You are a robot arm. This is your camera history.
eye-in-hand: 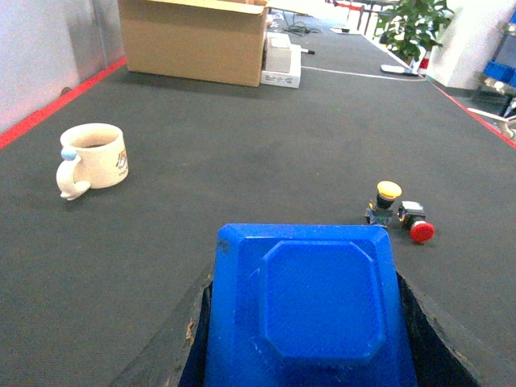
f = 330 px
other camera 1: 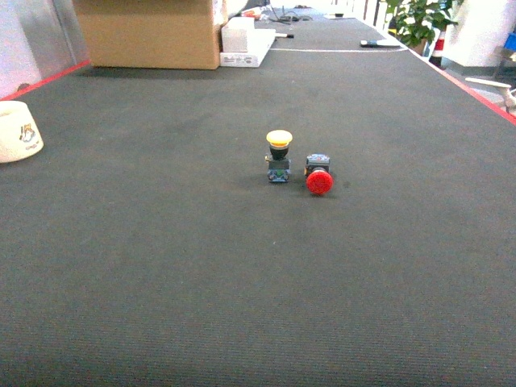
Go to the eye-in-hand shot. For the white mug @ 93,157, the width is 11.3 centimetres.
